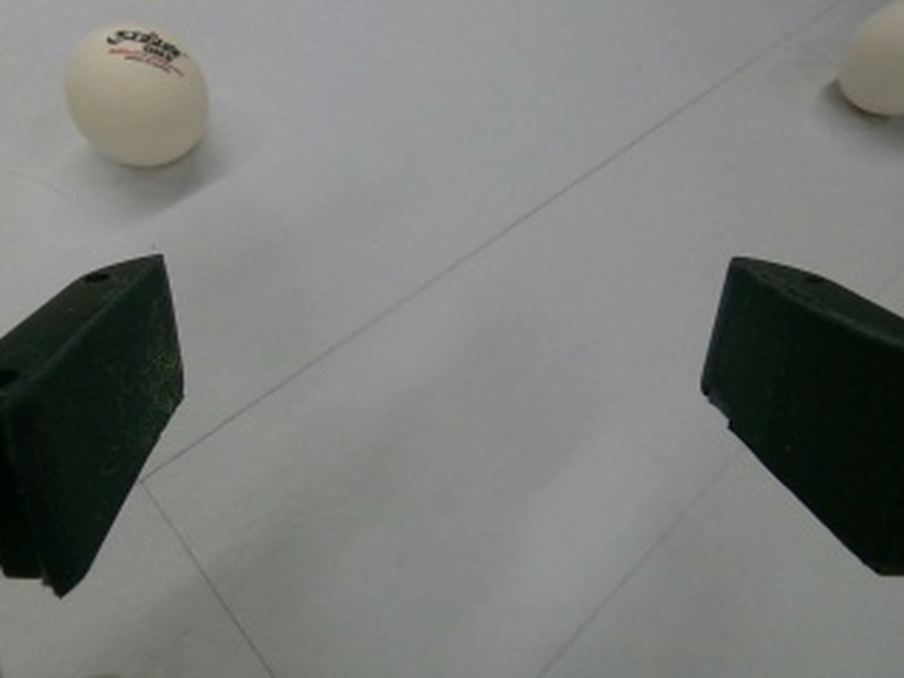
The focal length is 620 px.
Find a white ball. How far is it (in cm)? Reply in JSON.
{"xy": [137, 80], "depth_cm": 16.3}
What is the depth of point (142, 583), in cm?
13.5
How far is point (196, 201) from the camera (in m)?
0.189
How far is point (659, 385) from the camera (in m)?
0.172
